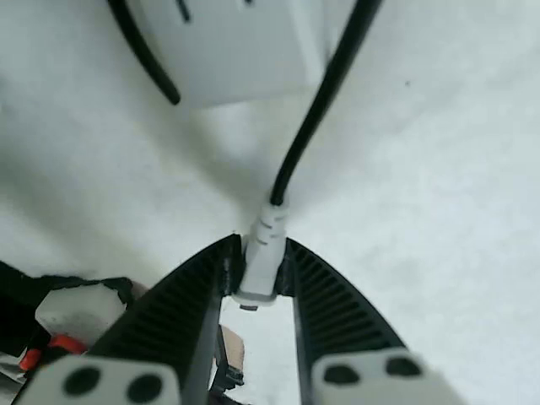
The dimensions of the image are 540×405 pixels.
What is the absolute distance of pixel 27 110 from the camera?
13.1 cm

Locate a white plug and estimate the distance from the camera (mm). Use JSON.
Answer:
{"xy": [260, 266], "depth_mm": 118}

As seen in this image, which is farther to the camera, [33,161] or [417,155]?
[33,161]

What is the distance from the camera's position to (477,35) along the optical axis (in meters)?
0.082

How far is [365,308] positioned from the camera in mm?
96

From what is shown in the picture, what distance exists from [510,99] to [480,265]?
0.195ft

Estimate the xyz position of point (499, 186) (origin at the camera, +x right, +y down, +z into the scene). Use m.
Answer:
(0.064, -0.003, 0.105)

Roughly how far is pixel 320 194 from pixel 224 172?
0.107 feet

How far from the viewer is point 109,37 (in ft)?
0.345

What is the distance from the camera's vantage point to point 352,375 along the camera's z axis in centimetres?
7.4

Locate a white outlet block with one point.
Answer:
(240, 51)

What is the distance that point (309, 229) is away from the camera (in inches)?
5.32

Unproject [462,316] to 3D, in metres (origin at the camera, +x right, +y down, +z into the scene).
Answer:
(0.075, 0.045, 0.145)

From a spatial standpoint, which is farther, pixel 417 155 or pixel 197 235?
pixel 197 235

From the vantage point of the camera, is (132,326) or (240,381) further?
(240,381)

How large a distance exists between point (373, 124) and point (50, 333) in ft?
0.682

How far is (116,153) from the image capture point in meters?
0.135

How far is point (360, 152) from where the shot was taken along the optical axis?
109mm

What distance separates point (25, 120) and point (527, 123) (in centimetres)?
15.3
